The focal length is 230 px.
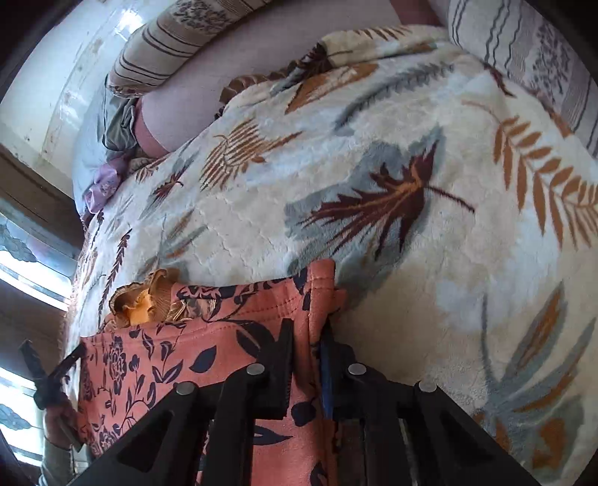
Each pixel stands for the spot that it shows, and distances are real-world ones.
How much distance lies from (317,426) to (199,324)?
10.8 cm

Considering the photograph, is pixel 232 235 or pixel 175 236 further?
pixel 175 236

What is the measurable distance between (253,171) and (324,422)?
240 mm

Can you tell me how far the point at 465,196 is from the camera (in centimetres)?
12.3

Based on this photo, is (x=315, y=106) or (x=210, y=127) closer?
(x=315, y=106)

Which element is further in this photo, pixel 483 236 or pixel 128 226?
pixel 128 226

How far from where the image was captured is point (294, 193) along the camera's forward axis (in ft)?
0.65

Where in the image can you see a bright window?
(22, 269)

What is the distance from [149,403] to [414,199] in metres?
0.26

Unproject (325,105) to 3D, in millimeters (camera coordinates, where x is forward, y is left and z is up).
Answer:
(242, -28, 200)

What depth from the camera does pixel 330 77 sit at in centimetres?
27.3

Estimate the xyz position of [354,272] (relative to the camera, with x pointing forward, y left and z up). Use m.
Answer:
(0.145, -0.033, -0.006)

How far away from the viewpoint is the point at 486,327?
0.09 m

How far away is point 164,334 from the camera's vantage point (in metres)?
0.16

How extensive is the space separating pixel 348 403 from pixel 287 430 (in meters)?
0.05

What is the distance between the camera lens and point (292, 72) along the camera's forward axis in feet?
0.94

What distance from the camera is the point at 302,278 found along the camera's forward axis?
0.438 ft

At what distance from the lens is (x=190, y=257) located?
0.765 ft
